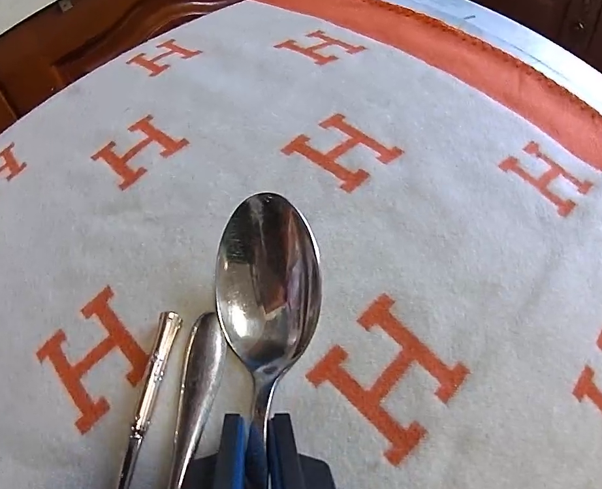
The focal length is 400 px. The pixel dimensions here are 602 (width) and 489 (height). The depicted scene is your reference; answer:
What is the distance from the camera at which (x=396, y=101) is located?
8.79 inches

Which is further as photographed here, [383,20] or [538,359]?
[383,20]

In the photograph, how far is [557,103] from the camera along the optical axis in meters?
0.237

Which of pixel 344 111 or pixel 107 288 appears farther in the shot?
pixel 344 111

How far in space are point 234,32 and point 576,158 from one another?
0.849ft

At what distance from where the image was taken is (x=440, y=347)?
138 mm

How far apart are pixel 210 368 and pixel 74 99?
237 millimetres

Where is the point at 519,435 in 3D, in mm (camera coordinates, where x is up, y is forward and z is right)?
(-64, 117, 82)

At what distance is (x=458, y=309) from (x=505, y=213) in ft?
0.205

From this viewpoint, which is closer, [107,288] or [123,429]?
[123,429]

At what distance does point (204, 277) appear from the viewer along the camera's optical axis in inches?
6.17

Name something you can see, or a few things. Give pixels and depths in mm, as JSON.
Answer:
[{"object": "orange-bordered white cloth", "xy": [483, 237], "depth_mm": 166}, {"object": "large steel spoon", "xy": [269, 290], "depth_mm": 131}]

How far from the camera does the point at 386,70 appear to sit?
24.4cm

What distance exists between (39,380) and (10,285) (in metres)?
0.058

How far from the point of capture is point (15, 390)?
128 mm

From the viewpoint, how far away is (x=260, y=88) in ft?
0.765

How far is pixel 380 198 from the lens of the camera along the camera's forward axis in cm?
17.8

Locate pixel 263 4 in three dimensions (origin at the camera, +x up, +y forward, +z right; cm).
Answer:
(22.7, 32.4, -2.7)
